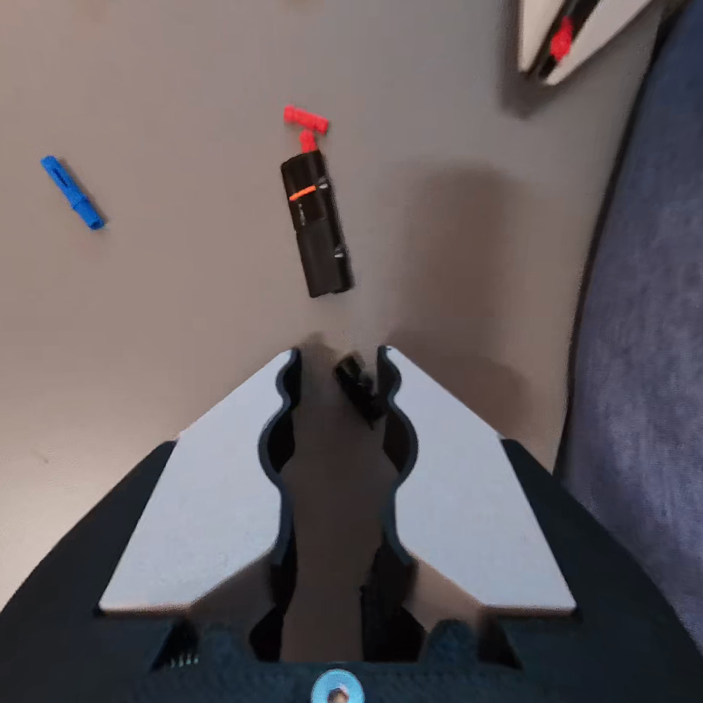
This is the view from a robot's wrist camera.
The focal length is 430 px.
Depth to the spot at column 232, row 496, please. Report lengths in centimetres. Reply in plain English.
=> The estimated depth of the spot at column 232, row 496 from the camera is 7.7 centimetres.
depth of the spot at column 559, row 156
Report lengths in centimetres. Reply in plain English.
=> The distance from the camera to the spot at column 559, row 156 is 18.8 centimetres.
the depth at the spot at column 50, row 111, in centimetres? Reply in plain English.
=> The z-distance from the camera to the spot at column 50, row 111 is 14.7 centimetres.
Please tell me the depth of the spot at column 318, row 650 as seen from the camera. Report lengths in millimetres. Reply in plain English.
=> The spot at column 318, row 650 appears at a camera distance of 144 millimetres.
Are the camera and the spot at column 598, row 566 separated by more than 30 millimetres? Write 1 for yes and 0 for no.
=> 1
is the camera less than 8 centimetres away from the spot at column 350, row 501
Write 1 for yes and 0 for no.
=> 0
